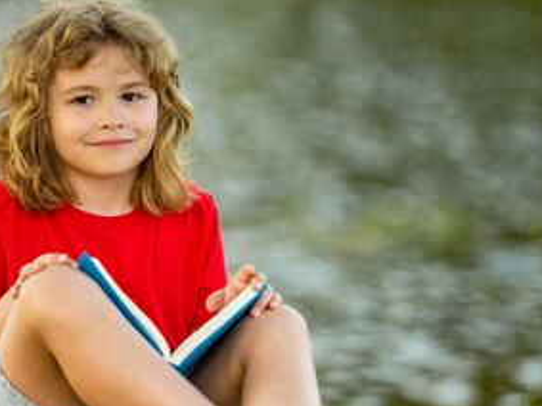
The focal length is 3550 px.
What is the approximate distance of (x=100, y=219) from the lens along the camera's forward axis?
9.59m

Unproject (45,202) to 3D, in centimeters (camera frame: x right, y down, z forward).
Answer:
(-60, 0, 946)

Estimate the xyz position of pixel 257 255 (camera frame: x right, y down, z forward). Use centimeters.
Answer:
(-9, 37, 2511)

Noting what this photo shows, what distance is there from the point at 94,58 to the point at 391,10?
37.9 meters

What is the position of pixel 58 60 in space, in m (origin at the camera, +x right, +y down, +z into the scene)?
(-0.57, -0.38, 9.53)

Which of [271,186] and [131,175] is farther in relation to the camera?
[271,186]

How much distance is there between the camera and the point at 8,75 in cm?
975

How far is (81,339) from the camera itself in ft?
26.9

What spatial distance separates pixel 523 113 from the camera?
116ft

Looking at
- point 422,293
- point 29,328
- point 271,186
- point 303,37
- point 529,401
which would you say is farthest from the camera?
point 303,37

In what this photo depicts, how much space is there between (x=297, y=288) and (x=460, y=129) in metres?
10.6

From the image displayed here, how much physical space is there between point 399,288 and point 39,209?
14.7 m

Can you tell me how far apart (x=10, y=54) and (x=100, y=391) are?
5.71 ft

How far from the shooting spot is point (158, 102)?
977 cm

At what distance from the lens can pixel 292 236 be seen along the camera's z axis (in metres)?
26.2

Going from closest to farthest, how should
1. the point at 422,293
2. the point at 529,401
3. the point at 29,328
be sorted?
the point at 29,328
the point at 529,401
the point at 422,293

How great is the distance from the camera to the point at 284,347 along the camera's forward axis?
28.2 feet

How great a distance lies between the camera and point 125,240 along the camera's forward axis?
376 inches

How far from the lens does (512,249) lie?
26.1 meters

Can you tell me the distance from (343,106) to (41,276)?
27.6m

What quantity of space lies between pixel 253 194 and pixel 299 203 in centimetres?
53

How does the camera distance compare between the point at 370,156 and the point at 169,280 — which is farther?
the point at 370,156
